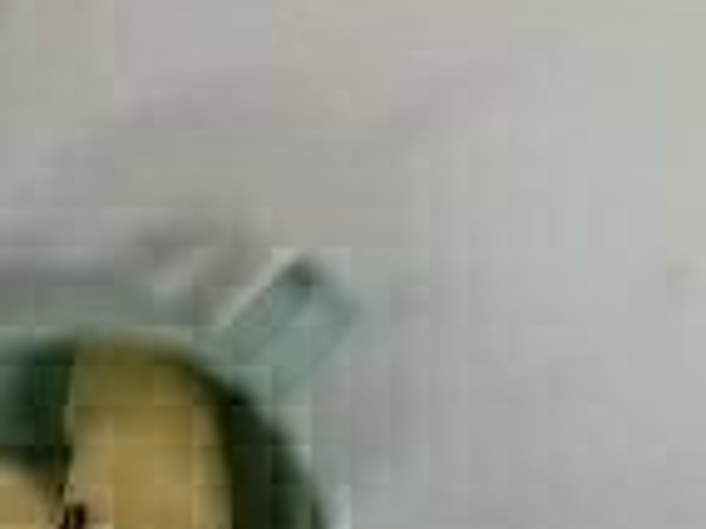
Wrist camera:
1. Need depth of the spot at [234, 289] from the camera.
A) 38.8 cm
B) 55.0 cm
A) 38.8 cm
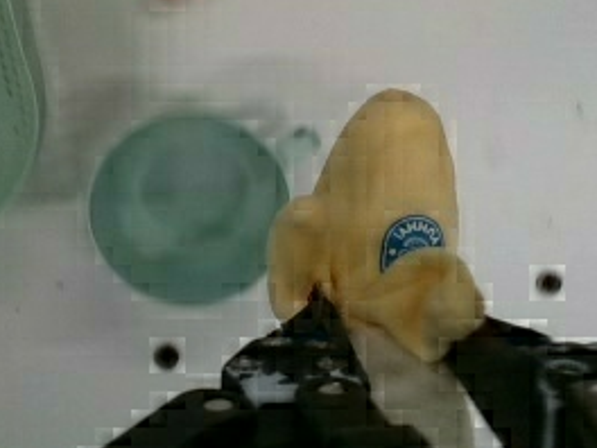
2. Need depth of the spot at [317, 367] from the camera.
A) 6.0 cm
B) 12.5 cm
B) 12.5 cm
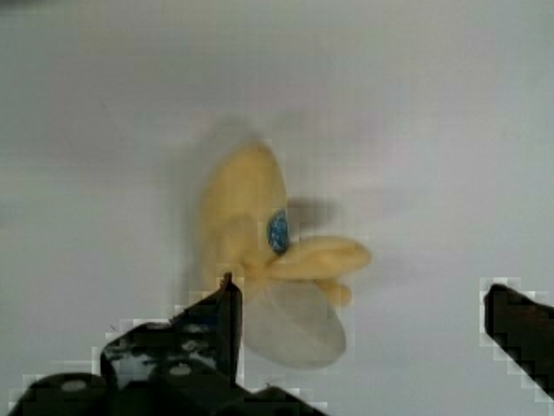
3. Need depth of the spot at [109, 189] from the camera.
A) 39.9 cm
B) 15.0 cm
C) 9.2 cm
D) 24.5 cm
D) 24.5 cm
